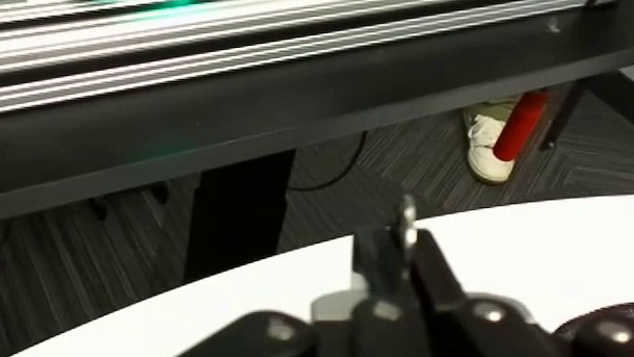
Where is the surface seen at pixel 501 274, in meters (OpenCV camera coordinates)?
(0.113, 0.059, 0.483)

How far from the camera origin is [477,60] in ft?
1.601

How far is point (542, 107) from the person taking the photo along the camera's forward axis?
2.140 ft

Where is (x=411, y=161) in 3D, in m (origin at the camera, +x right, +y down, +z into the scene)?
(0.213, -0.038, 1.783)

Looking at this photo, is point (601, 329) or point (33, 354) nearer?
point (601, 329)

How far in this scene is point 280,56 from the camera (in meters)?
0.437

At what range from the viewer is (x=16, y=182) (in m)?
0.330

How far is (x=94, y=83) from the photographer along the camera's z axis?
14.83 inches

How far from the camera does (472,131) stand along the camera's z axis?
1.819m

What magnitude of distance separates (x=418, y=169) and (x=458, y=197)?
112mm

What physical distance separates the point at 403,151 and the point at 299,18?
1.403m

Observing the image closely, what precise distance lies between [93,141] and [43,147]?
0.024m

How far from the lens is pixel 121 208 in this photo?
1497mm

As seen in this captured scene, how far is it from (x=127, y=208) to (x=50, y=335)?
329 millimetres

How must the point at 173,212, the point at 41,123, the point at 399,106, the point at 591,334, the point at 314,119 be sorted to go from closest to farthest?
1. the point at 591,334
2. the point at 41,123
3. the point at 314,119
4. the point at 399,106
5. the point at 173,212

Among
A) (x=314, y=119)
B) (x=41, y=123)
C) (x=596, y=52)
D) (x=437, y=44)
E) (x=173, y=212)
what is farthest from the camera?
(x=173, y=212)

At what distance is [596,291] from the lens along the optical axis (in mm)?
490

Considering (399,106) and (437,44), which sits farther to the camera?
(437,44)

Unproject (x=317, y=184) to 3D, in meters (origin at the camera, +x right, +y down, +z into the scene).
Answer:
(-0.001, 0.014, 1.655)

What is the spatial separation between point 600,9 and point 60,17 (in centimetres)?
39.2

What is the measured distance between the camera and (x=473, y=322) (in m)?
0.127

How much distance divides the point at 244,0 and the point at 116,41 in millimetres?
78
